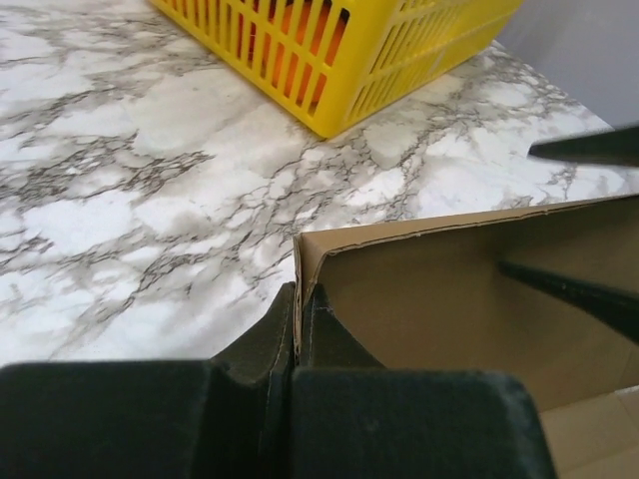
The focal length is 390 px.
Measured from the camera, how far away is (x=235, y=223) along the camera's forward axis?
0.26m

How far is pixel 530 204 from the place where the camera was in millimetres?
380

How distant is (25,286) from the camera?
0.20m

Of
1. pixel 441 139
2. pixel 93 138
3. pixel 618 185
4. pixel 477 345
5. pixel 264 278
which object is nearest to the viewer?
pixel 477 345

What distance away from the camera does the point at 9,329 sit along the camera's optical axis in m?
0.19

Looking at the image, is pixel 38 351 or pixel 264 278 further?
pixel 264 278

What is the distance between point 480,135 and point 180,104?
0.31 metres

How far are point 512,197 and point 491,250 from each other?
0.876 ft

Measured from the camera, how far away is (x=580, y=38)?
1.914ft

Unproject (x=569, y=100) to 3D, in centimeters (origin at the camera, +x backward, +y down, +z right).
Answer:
(-57.0, -21.2, 36.5)

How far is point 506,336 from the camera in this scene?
15.9cm

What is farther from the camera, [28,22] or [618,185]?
[618,185]

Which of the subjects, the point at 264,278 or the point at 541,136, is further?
the point at 541,136

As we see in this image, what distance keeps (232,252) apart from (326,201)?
0.09 metres

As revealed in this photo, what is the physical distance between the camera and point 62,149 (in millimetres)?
257

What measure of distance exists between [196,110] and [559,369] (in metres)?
0.30

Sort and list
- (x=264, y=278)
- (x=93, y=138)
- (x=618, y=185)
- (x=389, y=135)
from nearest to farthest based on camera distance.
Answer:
(x=264, y=278)
(x=93, y=138)
(x=389, y=135)
(x=618, y=185)

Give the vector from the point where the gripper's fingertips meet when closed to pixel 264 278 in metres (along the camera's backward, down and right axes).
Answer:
(-0.097, 0.003, -0.030)

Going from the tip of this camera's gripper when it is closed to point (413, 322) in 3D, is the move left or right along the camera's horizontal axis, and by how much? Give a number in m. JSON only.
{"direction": "right", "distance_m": 0.042}

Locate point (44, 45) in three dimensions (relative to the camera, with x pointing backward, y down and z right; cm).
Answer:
(-30.9, -15.9, -22.2)

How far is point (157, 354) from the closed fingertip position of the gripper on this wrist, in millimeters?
102

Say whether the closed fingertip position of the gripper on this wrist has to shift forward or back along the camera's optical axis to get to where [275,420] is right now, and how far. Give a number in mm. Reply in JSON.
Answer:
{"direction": "back", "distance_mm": 97}

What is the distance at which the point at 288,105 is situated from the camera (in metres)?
0.33

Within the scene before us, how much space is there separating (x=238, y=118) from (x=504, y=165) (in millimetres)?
276

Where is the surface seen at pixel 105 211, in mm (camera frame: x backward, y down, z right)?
(-240, -21, -134)

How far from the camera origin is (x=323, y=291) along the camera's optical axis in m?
0.14

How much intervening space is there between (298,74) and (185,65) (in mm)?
117
